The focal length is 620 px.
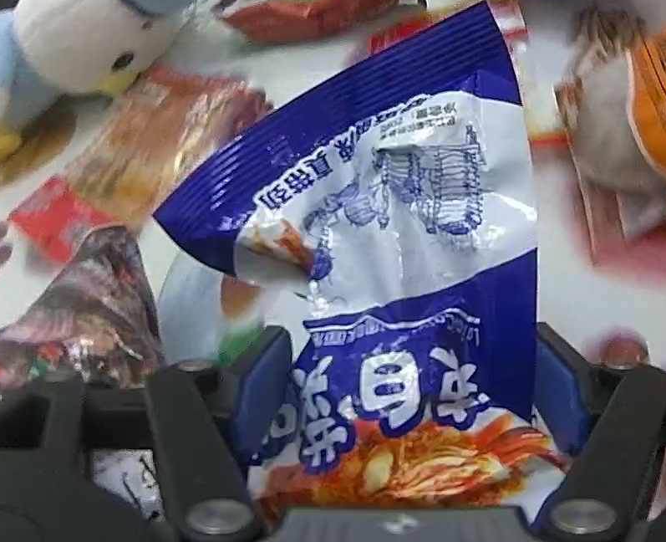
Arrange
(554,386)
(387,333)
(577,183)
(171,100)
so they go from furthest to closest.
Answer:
1. (171,100)
2. (577,183)
3. (387,333)
4. (554,386)

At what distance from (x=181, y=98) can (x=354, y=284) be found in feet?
0.95

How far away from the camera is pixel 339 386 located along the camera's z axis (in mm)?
127

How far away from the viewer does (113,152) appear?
391 millimetres

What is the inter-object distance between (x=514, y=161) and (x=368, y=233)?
3.5 cm

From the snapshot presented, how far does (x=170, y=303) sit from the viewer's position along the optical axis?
0.30m

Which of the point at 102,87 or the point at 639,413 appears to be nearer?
the point at 639,413

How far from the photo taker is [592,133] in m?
0.23

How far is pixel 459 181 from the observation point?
13.1cm

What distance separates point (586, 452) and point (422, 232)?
0.07 meters

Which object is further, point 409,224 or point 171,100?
point 171,100

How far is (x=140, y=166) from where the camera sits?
1.228 feet

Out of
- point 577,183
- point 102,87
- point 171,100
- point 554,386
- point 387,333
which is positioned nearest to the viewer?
point 554,386

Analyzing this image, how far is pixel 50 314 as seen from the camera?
0.19m

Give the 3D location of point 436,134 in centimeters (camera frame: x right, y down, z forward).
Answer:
(2.3, -3.0, 13.3)

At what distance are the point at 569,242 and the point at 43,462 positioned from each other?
0.22m

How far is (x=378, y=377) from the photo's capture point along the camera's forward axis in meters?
0.13

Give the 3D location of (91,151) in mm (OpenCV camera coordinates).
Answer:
(-168, -77, 401)

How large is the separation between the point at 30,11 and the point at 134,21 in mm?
82

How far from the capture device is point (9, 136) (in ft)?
1.45

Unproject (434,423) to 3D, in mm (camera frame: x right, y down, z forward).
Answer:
(20, 31, 122)

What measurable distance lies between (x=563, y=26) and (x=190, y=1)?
9.64 inches
